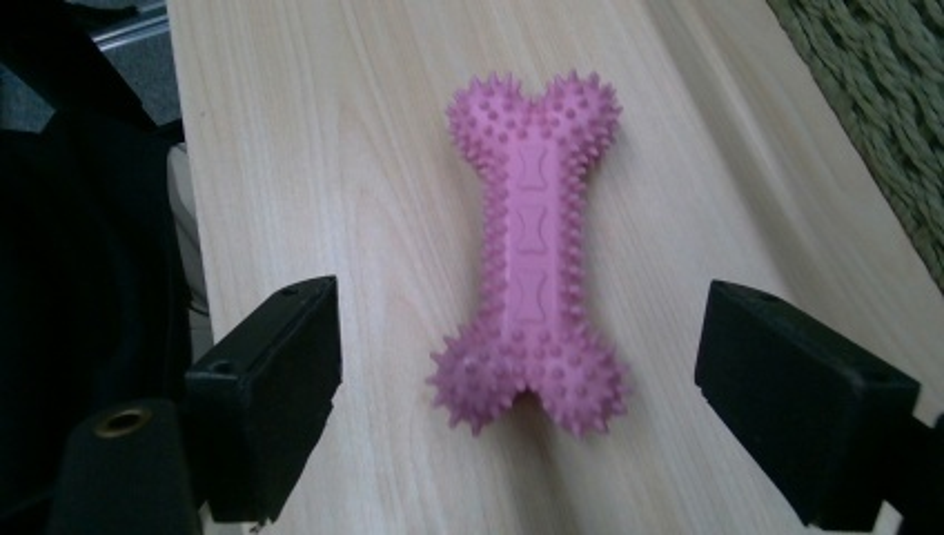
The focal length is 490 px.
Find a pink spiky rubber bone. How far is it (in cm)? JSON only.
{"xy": [528, 346], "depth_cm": 13.7}
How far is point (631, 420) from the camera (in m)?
0.155
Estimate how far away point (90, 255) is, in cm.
25.3
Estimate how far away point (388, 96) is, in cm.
19.8
